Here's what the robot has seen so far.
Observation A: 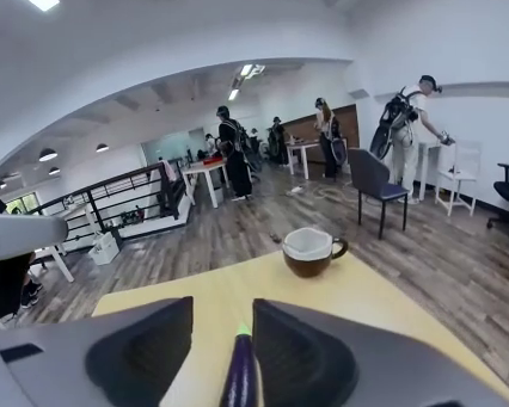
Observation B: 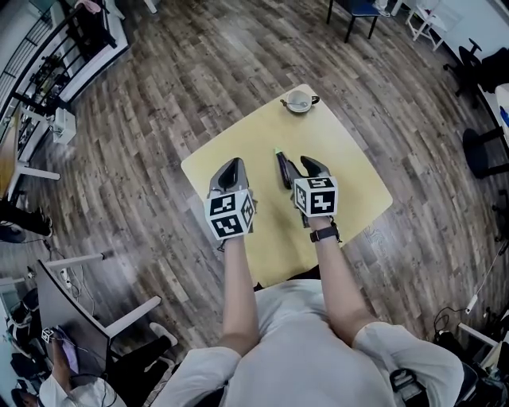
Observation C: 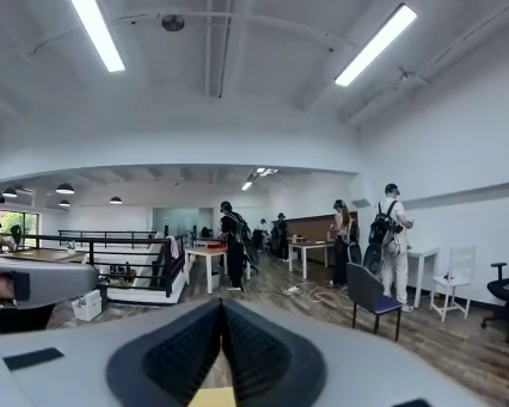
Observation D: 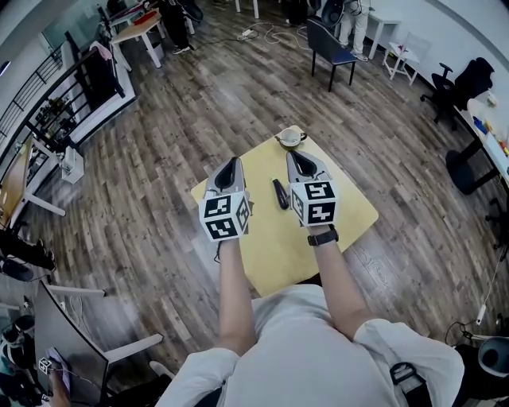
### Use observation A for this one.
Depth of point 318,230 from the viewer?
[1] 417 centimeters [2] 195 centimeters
[2]

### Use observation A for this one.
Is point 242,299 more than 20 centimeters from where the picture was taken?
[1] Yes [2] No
[1]

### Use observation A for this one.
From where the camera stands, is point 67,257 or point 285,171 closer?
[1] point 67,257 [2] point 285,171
[1]

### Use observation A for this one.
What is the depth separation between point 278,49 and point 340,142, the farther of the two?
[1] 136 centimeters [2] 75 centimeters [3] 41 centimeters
[1]

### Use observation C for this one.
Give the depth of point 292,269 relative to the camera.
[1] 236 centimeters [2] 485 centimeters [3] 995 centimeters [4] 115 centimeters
[2]

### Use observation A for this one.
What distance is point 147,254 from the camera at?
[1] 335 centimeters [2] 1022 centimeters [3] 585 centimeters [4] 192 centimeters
[4]

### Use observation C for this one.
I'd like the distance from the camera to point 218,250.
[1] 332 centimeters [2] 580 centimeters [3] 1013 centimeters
[1]

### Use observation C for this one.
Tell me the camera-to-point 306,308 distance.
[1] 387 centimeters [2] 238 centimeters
[2]

